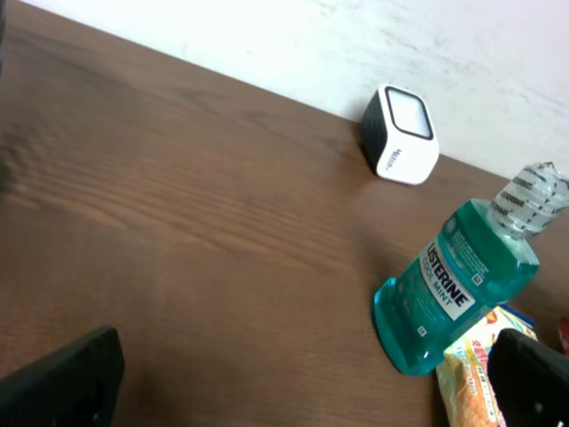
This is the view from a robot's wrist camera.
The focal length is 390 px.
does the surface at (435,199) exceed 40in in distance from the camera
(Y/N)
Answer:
N
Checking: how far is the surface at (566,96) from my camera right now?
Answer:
about 24.1in
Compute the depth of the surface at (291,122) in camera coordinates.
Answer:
about 21.4in
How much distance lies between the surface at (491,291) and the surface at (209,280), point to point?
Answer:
about 7.7in
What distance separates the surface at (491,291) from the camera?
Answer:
about 9.1in
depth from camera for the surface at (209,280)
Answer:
about 11.6in
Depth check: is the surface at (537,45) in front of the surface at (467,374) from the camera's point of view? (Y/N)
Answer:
N
